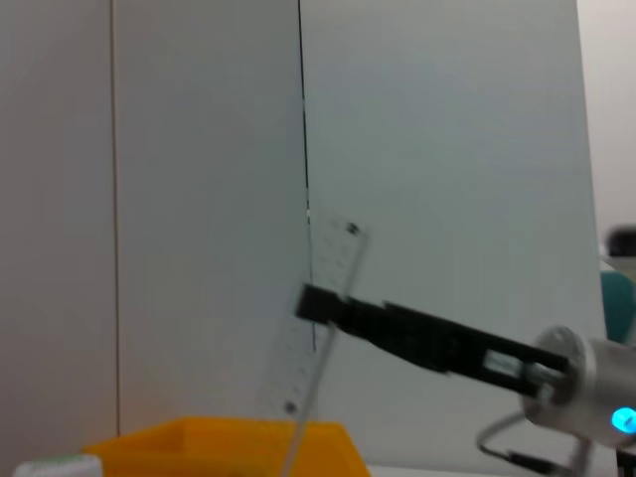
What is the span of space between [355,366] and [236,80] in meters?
0.44

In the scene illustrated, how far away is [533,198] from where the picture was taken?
0.81m

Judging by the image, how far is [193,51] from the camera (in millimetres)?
707

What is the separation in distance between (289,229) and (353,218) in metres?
0.12

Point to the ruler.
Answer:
(316,337)

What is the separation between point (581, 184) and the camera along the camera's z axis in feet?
2.58

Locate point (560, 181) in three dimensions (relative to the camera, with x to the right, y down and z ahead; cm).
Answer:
(32.6, -7.8, 79.7)

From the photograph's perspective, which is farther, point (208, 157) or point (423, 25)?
point (423, 25)

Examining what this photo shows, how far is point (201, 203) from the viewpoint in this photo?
2.288 feet

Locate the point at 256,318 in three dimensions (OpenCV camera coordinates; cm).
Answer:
(-6.8, 9.7, 75.4)

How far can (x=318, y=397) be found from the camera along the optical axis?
0.92 metres

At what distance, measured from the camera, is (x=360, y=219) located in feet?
3.00

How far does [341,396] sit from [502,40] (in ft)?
1.83

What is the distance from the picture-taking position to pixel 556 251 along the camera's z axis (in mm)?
791

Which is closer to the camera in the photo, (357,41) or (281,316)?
(281,316)

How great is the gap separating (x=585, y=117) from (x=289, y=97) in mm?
397

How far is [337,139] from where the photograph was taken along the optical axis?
0.94 m
